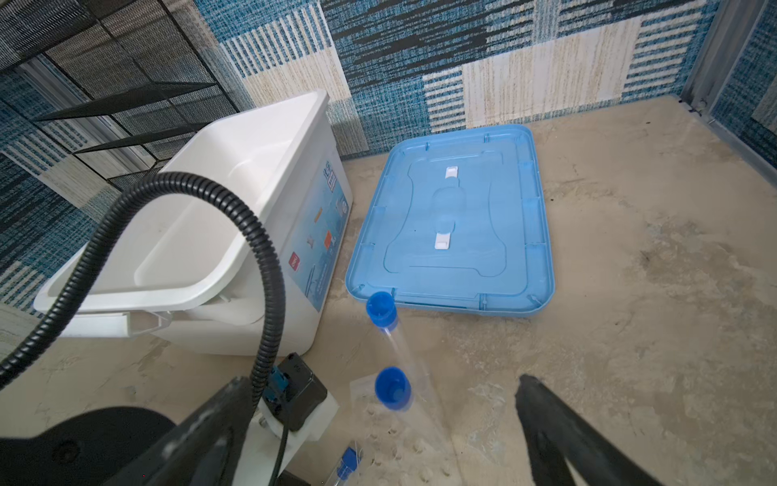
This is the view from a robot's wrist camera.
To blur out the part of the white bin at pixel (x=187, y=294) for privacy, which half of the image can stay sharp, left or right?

right

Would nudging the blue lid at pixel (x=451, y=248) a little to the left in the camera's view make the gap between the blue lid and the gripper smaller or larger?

smaller

